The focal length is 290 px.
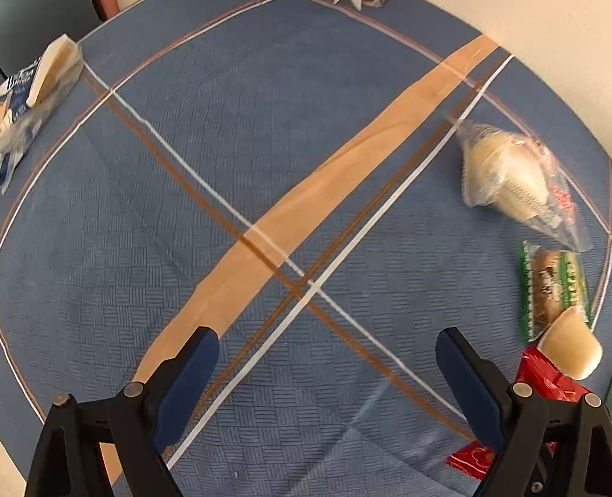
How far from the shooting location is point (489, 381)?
6.6cm

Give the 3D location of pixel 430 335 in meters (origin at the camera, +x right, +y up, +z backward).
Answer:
(0.067, -0.047, -0.140)

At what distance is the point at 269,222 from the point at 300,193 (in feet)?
0.08

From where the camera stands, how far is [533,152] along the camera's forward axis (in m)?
0.12

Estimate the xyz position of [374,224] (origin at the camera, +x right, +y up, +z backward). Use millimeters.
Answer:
(38, 14, -155)

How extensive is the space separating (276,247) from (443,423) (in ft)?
0.45

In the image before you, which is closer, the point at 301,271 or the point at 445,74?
the point at 301,271

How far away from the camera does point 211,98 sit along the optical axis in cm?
17.6

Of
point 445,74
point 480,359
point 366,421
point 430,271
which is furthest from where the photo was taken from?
point 445,74

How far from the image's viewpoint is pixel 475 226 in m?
0.16

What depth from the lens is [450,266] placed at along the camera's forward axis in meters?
0.15

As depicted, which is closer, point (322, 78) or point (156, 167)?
point (156, 167)

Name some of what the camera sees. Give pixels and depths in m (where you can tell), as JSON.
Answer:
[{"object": "blue-and-white bread bag", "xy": [24, 104]}, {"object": "red packet", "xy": [546, 379], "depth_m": 0.105}]

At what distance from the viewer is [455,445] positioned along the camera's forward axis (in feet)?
0.40

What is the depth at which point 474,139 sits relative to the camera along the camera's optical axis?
13.9cm

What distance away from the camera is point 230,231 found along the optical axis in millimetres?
150

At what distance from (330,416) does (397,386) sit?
1.51 inches
